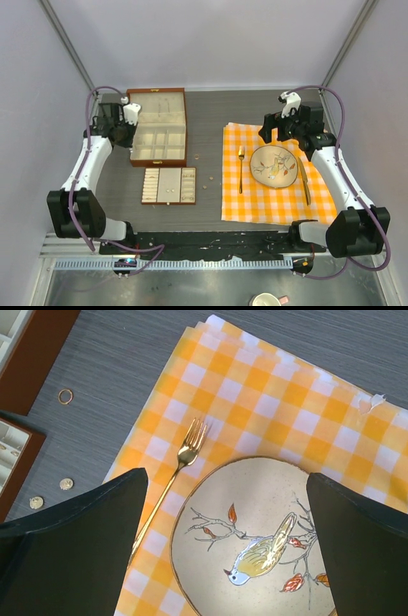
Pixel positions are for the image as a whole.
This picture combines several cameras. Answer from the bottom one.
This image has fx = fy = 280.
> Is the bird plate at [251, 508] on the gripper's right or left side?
Right
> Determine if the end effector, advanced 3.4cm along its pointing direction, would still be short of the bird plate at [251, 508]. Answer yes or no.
Yes
